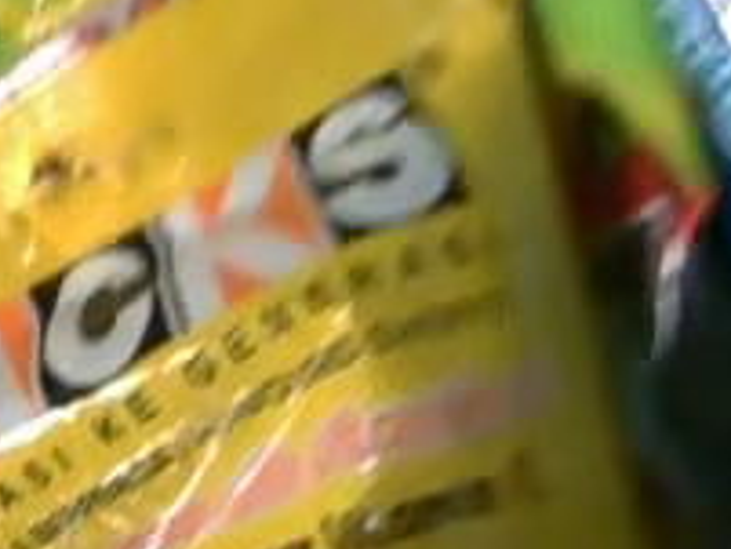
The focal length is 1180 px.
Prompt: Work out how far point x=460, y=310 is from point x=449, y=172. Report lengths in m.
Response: approximately 0.015 m

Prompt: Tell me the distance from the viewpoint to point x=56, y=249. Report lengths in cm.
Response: approximately 13.5 cm

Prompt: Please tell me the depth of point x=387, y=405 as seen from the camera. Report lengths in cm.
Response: approximately 13.3 cm

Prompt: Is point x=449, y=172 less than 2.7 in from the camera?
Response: no

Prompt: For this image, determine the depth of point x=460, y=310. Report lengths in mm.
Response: approximately 133 mm

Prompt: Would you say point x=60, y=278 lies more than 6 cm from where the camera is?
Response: yes

